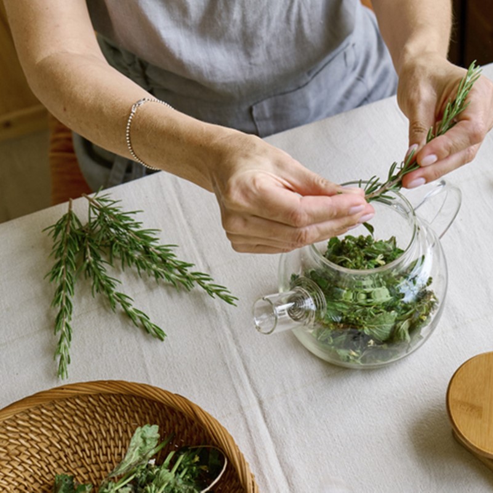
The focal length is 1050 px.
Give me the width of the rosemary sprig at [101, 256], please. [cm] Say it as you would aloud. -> sixteen centimetres
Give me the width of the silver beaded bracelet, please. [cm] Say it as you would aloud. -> five centimetres
